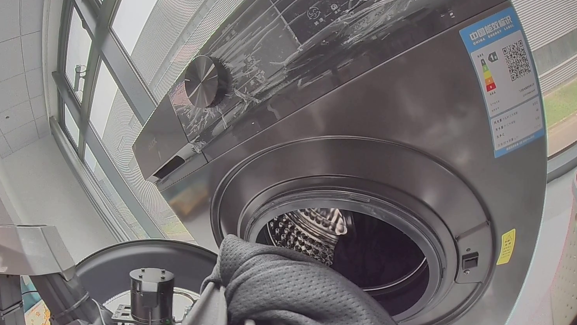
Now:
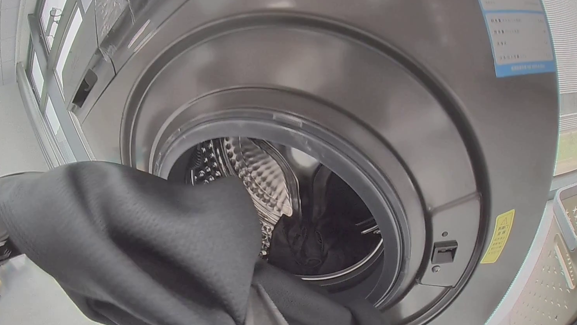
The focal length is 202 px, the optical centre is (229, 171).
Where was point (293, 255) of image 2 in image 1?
[355, 269]
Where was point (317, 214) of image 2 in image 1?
[369, 230]
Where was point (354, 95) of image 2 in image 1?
[399, 178]
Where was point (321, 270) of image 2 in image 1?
[382, 279]
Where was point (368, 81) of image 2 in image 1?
[408, 170]
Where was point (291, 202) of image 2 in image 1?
[346, 223]
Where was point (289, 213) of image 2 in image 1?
[344, 231]
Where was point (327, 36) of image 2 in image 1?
[382, 147]
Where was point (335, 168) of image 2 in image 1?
[390, 221]
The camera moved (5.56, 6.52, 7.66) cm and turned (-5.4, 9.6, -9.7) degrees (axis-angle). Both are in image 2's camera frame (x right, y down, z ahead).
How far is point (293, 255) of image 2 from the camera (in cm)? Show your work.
Match in image 1: (355, 269)
Lens distortion: too large to triangulate
Estimated depth: about 41.0 cm
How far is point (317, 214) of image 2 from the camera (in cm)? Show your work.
Match in image 1: (369, 230)
Lens distortion: too large to triangulate
Estimated depth: about 47.4 cm
